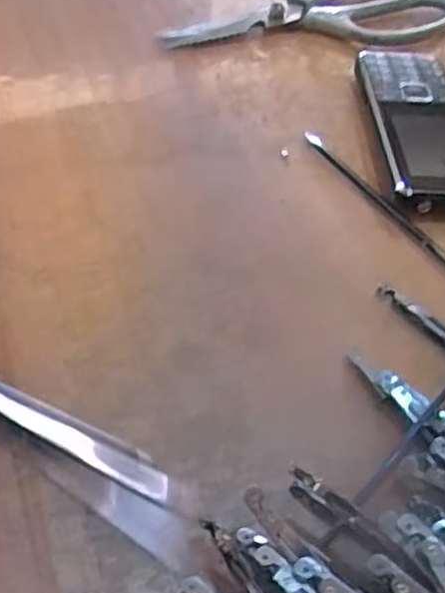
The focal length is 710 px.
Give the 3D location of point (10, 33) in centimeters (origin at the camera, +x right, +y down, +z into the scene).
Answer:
(-12.7, -15.7, 41.8)

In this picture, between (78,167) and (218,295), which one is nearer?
(218,295)

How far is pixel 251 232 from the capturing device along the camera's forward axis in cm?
35.6

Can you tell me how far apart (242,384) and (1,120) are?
0.202 m

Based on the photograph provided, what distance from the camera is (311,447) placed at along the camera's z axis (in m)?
0.287

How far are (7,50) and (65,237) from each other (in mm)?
142

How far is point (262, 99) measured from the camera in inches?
16.83

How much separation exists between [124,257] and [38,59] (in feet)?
0.501

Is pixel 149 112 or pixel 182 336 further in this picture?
pixel 149 112

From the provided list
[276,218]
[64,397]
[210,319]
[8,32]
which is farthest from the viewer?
[8,32]

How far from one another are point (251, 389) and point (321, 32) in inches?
10.78

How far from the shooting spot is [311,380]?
0.309 m

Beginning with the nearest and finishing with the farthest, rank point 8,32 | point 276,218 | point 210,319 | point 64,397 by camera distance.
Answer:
point 64,397 → point 210,319 → point 276,218 → point 8,32

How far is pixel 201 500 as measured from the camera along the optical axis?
0.267m

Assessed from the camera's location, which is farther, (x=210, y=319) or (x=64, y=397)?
(x=210, y=319)

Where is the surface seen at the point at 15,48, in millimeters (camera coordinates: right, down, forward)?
(-122, -146, 411)

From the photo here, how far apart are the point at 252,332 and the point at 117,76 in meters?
0.185

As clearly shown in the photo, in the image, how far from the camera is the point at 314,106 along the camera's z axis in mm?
427

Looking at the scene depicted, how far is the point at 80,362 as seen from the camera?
0.299 m

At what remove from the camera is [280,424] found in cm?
29.2

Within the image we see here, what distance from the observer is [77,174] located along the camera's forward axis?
1.198 ft

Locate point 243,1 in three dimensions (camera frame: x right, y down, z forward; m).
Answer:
(0.013, -0.194, 0.475)

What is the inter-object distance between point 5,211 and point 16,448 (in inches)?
5.17
